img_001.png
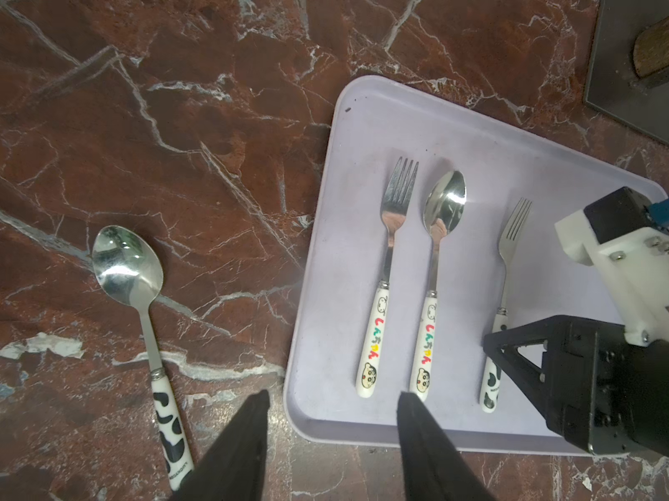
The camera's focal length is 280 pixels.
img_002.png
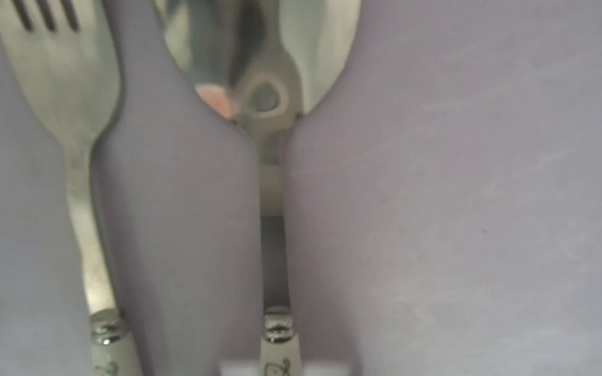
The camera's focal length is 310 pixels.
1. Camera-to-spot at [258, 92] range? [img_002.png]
0.067 m
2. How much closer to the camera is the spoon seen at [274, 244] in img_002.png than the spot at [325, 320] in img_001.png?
0.146 m
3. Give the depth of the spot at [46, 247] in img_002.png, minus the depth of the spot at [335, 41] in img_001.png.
-0.151 m
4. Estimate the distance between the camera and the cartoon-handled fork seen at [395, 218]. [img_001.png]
0.234 m
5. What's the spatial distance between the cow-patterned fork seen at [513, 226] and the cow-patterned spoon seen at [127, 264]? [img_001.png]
0.312 m
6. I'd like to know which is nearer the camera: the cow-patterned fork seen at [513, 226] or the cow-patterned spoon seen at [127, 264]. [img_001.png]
the cow-patterned spoon
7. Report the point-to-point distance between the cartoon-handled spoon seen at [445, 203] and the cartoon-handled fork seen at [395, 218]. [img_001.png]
0.041 m
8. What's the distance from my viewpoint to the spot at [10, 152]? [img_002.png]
0.071 m
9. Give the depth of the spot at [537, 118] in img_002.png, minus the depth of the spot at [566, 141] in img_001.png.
-0.214 m
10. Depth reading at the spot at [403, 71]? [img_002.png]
0.069 m
